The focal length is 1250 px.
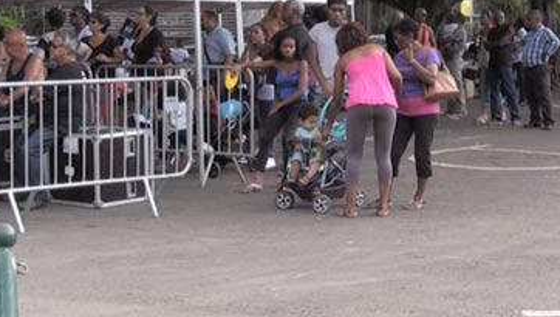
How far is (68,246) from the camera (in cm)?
949

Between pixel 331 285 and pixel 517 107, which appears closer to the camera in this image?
pixel 331 285

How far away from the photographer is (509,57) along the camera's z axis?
19.3 meters

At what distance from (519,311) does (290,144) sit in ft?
15.1

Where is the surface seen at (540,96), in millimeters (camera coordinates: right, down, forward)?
(3923, -931, 18762)

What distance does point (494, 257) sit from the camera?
898cm

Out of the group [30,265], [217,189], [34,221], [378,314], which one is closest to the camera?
[378,314]

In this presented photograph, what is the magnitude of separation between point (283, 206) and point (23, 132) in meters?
2.39

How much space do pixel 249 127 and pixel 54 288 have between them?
5.49 metres

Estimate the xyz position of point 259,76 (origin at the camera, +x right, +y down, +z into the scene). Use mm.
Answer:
(-220, -863, 13194)

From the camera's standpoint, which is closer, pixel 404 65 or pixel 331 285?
pixel 331 285

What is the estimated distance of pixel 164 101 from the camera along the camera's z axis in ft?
38.5

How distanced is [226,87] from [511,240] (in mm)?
4320

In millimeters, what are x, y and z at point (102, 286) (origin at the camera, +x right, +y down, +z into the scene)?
(-1135, 823, 8071)

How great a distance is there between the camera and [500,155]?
50.6 ft

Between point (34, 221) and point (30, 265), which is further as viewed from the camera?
point (34, 221)

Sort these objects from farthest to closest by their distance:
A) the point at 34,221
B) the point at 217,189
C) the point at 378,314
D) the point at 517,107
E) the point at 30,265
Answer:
1. the point at 517,107
2. the point at 217,189
3. the point at 34,221
4. the point at 30,265
5. the point at 378,314

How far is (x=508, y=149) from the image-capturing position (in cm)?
1609

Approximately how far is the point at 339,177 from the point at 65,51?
2.77 meters

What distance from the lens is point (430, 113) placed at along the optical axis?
11303 millimetres

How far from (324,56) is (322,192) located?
2.68 m

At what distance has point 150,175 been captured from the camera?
1112 centimetres

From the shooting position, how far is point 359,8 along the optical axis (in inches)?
1838
